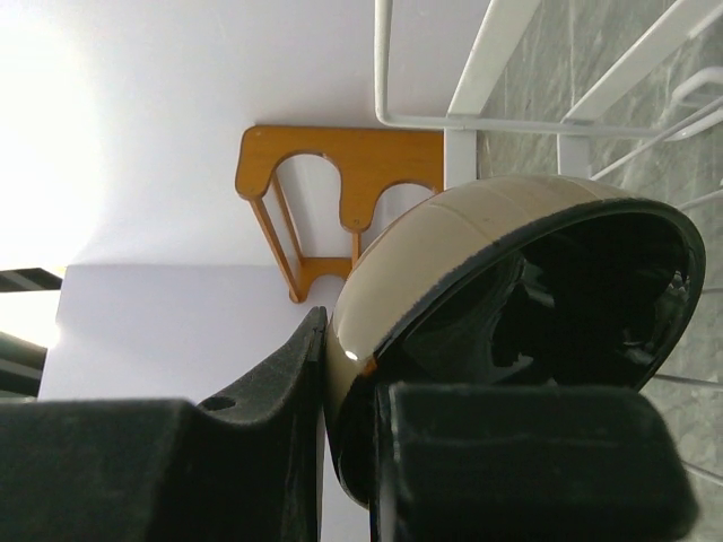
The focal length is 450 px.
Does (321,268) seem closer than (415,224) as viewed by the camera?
No

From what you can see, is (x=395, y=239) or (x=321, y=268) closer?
(x=395, y=239)

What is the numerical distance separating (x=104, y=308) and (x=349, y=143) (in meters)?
0.775

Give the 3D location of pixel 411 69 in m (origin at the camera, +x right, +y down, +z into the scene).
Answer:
(0.046, -0.220, 0.489)

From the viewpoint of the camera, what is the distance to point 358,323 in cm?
9.6

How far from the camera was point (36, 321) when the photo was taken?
2.154 meters

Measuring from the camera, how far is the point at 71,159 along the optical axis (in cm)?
64.8

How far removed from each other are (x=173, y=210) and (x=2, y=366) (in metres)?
2.107

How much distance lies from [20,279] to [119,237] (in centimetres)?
57.8

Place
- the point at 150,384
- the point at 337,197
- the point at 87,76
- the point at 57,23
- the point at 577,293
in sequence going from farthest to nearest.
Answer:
the point at 150,384 > the point at 337,197 > the point at 87,76 > the point at 57,23 > the point at 577,293

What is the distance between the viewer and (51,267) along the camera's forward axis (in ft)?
3.469

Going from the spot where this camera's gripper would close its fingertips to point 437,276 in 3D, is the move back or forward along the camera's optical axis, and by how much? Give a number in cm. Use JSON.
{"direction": "back", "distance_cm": 6.1}

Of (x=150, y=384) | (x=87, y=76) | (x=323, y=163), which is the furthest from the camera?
(x=150, y=384)

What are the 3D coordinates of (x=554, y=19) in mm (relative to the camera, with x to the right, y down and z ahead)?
(145, -196, 346)

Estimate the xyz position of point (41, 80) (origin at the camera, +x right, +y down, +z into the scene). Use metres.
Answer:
(-0.372, -0.212, 0.498)

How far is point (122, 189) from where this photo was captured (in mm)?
729

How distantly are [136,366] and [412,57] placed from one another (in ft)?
2.890

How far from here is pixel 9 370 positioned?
2.236 m

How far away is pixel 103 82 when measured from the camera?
0.502m

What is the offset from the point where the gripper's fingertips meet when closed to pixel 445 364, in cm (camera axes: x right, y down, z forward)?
(2.9, 1.7, 0.5)

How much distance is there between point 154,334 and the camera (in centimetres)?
100.2

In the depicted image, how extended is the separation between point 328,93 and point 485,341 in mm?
443

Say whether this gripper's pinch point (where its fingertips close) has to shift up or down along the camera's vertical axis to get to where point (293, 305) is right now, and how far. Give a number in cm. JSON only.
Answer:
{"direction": "down", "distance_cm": 7.0}

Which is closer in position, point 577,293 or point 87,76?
point 577,293

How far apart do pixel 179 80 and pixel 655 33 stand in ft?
1.638

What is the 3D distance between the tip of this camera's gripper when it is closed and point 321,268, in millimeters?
883

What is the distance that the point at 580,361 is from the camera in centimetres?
15.6
